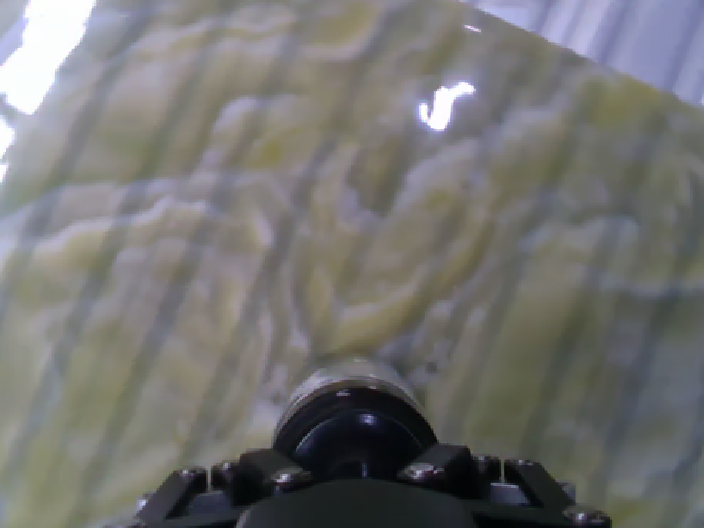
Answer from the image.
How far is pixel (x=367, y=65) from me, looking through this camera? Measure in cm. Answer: 37.2 cm
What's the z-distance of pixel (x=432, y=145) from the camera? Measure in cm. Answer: 36.9 cm
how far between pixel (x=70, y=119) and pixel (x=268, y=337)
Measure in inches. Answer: 6.1 in
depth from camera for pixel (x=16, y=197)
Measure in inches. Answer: 14.3 in
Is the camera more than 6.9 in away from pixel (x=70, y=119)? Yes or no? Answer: yes
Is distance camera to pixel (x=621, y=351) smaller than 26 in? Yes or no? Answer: yes
